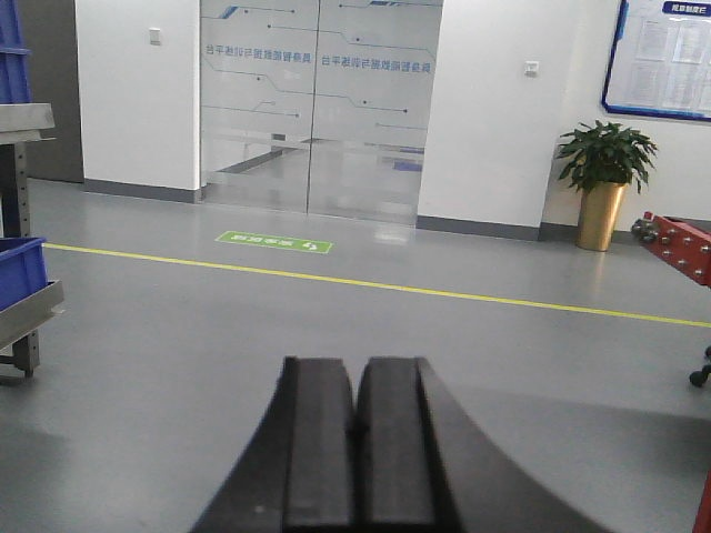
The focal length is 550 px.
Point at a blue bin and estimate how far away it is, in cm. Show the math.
Pixel: (23, 272)
Edges: (23, 238), (23, 298)
Size in pixels = 298 − 238 = 60 px
Actual size ≈ 17.4 cm
Distance = focal length × actual size / size in pixels = 550 × 17.4 / 60 = 159.5 cm
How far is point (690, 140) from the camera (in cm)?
413.5
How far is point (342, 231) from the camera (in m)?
4.05
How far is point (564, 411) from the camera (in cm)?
190.4
